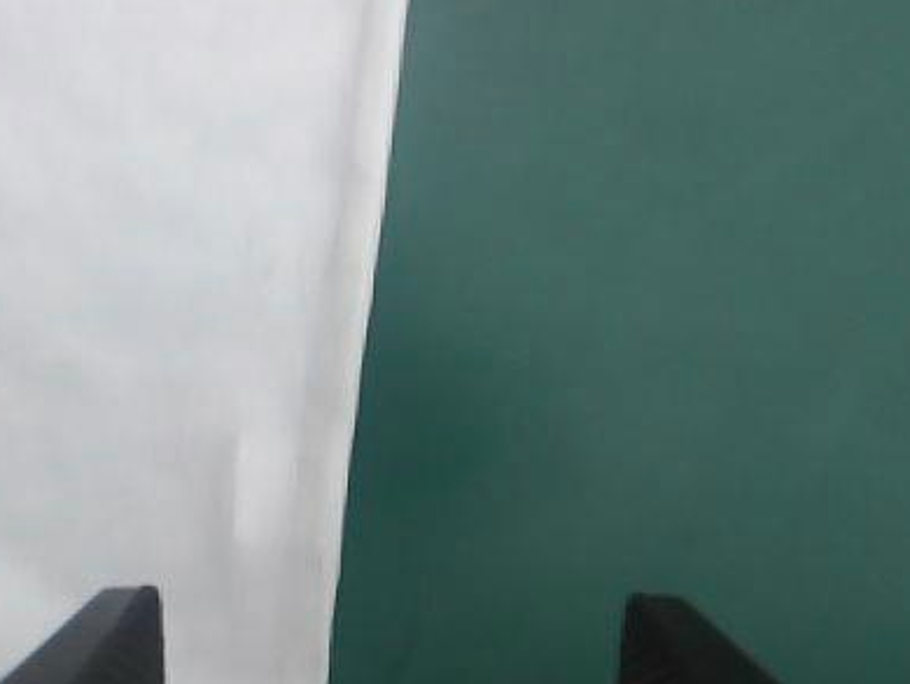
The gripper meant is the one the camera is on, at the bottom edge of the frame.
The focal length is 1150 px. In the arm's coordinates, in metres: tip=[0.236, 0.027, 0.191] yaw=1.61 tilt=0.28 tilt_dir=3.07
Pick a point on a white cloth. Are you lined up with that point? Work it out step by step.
White cloth: pixel (10, 150)
Where the gripper would land: (364, 483)
Gap right in the picture ≈ -0.069 m
Gap up in the picture ≈ 0.064 m
Picture right, in the arm's axes = (cos(yaw), sin(yaw)) = (cos(1.61), sin(1.61)) = (-0.039, 0.999)
Picture up, in the arm's axes = (-sin(yaw), cos(yaw)) = (-0.999, -0.039)
Move = gap right × picture right + gap up × picture up = -0.069 × (-0.039, 0.999) + 0.064 × (-0.999, -0.039) = (-0.061, -0.071) m
New position = tip + move = (0.236, 0.027) + (-0.061, -0.071) = (0.175, -0.044) m
Distance to move = √((-0.061)² + (-0.071)²) = 0.094 m
Lined up (within 0.02 m)? 0.094 ≥ 0.02, so no
